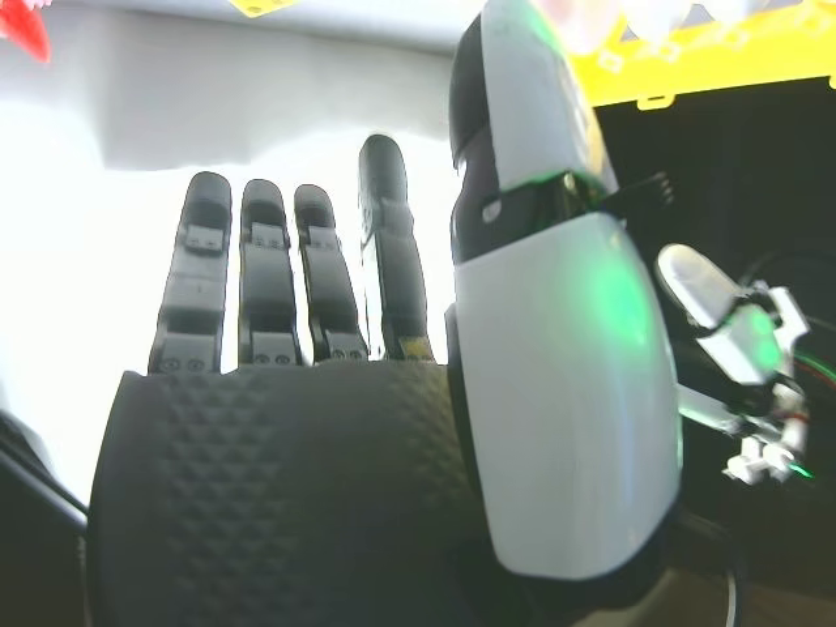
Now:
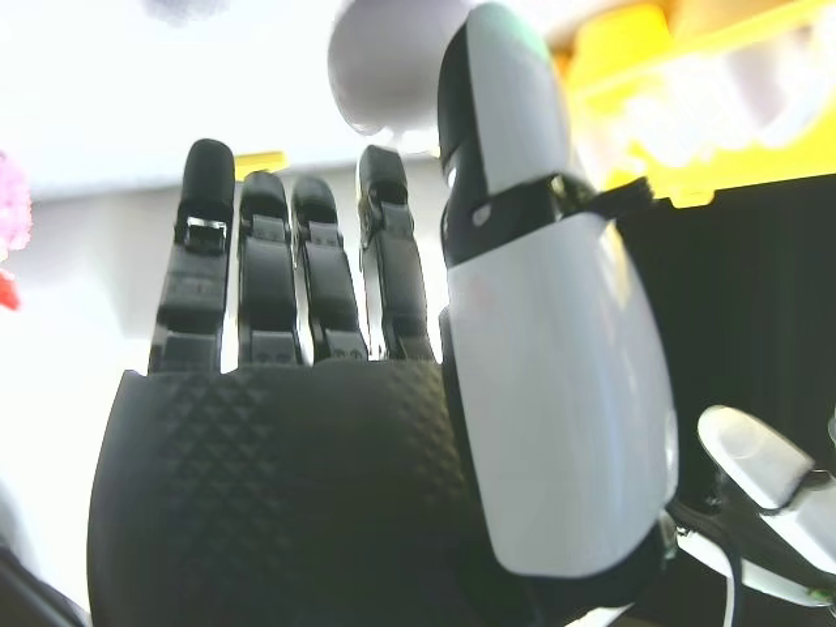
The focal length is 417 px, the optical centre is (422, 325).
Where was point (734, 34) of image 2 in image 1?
out of view
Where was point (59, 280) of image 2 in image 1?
[47, 93]
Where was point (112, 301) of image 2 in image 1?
[102, 127]
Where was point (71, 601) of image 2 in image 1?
[33, 428]
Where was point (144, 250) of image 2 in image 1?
[139, 81]
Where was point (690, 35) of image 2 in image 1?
out of view
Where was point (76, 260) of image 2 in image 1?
[67, 76]
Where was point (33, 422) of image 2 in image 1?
[6, 239]
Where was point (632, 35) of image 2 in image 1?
out of view
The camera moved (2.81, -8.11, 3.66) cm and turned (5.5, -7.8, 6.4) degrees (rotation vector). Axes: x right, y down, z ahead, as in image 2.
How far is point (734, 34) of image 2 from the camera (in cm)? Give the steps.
In image 1: out of view, so can't triangulate
Estimated depth ~ 10.2 cm
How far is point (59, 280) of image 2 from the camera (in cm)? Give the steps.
In image 1: (47, 93)
Lens distortion: too large to triangulate
Estimated depth ~ 32.1 cm
